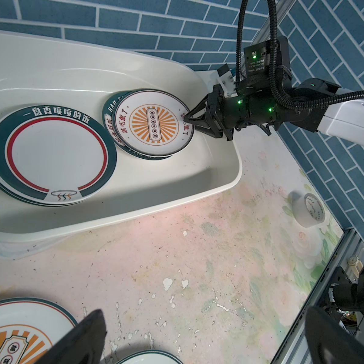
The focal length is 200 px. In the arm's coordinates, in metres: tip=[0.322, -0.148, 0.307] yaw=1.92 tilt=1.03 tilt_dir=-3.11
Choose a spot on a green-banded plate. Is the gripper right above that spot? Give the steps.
Green-banded plate: at (56, 154)
Going straight down, the gripper lands at: (117, 316)
Error right in the picture ~ -0.144 m
Error up in the picture ~ 0.233 m
Picture right, in the arm's axes = (cos(yaw), sin(yaw)) = (cos(1.92), sin(1.92)) = (-0.342, 0.940)
Picture up, in the arm's axes = (-sin(yaw), cos(yaw)) = (-0.940, -0.342)
Move = error right * picture right + error up * picture up = -0.144 * (-0.342, 0.940) + 0.233 * (-0.940, -0.342) = (-0.170, -0.215) m
Target = tip + move = (0.322, -0.148) + (-0.170, -0.215) = (0.152, -0.363) m
Length of the move = sqrt((-0.170)**2 + (-0.215)**2) = 0.274 m
Lined up (within 0.02 m)? 0.274 >= 0.02, so no
